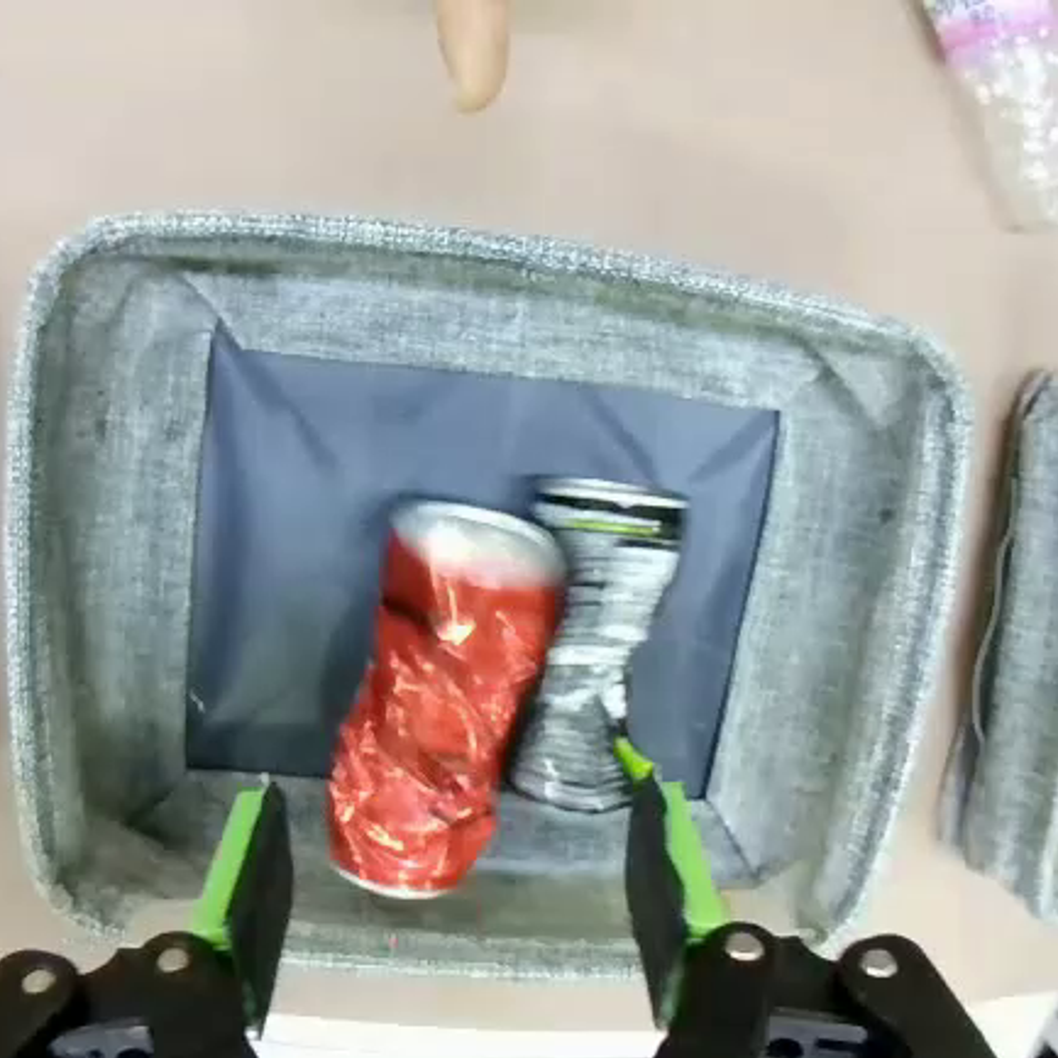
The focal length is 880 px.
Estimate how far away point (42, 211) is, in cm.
28.8
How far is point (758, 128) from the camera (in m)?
0.286
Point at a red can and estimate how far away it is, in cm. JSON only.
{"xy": [436, 697], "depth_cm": 25.9}
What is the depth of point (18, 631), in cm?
23.7
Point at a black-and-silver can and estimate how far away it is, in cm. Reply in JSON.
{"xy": [592, 641], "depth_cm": 27.9}
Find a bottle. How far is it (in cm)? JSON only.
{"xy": [1015, 101], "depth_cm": 25.3}
